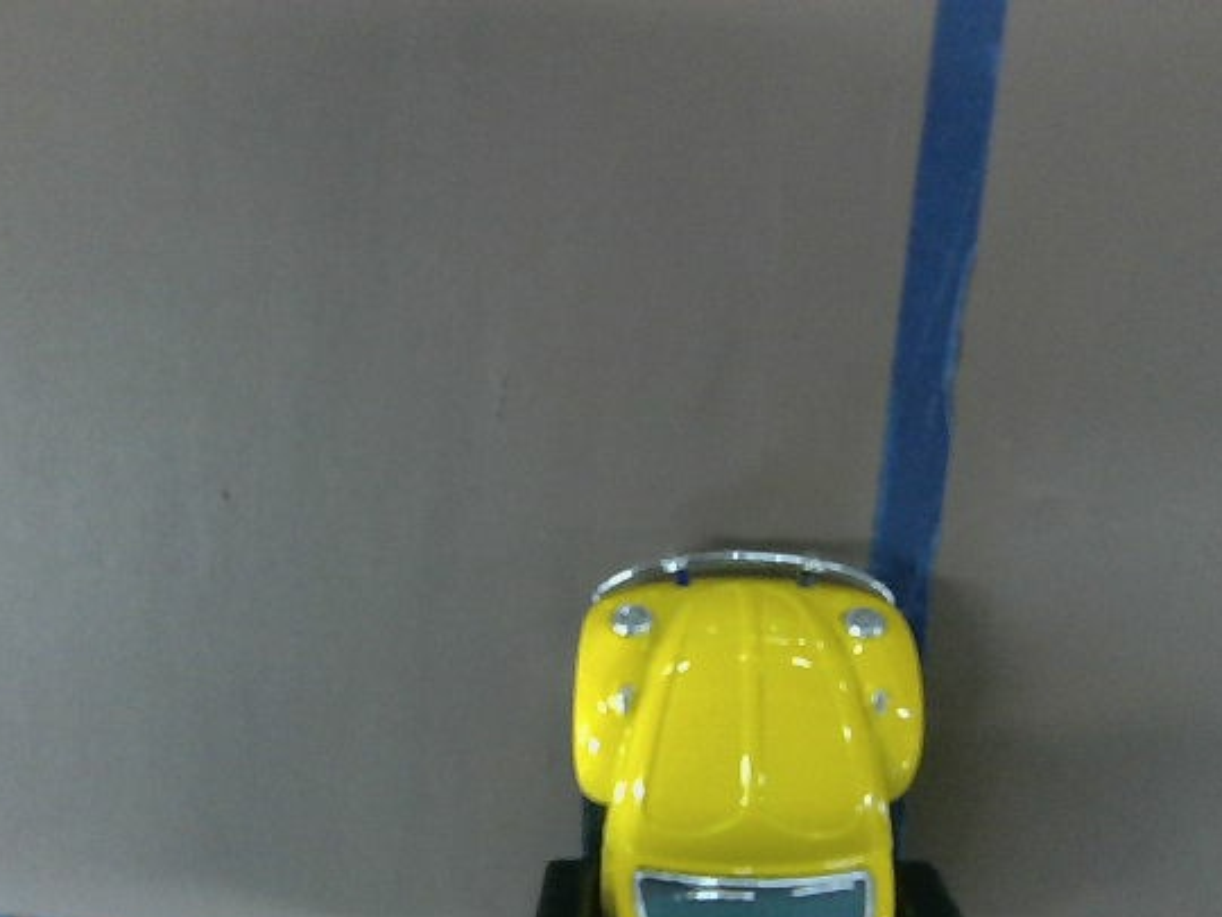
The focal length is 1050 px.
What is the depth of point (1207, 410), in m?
0.158
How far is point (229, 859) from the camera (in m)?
0.164
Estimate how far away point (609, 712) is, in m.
0.140
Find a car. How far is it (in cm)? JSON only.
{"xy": [750, 680], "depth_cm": 13.7}
